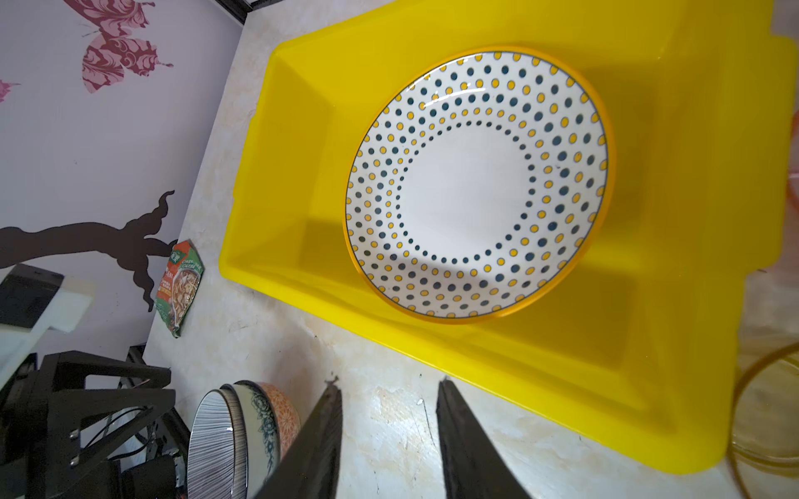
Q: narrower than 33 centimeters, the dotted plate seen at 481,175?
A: Yes
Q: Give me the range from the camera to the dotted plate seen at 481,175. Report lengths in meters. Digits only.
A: 0.233
